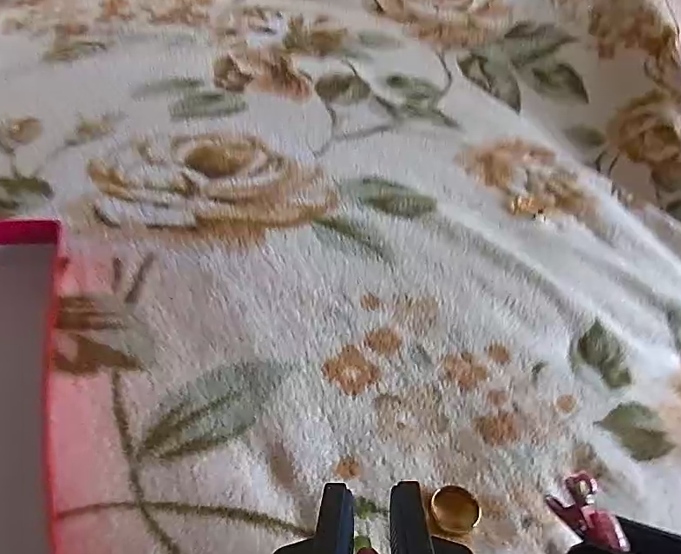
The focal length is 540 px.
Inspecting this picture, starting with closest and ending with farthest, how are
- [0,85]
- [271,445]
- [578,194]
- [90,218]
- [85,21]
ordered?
[271,445], [90,218], [0,85], [85,21], [578,194]

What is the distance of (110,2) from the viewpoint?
40.3cm

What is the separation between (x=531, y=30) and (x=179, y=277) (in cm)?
54.6

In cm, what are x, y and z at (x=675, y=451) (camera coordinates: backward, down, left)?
(-25.7, 9.5, -19.7)

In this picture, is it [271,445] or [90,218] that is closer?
[271,445]

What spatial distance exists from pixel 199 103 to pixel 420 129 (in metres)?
0.18

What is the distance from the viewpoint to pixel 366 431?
0.23m

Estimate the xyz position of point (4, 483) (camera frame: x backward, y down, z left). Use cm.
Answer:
(-16.4, 7.2, 13.0)

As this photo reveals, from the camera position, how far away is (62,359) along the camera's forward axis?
213mm

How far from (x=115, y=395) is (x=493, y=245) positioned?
0.24m

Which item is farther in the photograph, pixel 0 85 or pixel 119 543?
pixel 0 85

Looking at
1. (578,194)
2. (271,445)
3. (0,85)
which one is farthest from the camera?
(578,194)

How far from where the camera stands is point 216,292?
0.26 metres

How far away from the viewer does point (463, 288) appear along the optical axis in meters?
0.30

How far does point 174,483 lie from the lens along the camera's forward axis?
188 mm

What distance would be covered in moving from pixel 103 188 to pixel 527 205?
303 millimetres

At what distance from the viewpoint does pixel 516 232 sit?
0.37 metres

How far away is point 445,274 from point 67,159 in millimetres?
239

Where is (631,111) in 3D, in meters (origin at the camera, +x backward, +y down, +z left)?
(-0.575, -0.219, -0.352)

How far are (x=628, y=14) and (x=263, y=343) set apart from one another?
0.66 metres

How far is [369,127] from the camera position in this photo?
0.41 m

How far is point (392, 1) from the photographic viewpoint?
52.8 cm

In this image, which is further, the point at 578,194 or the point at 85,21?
the point at 578,194
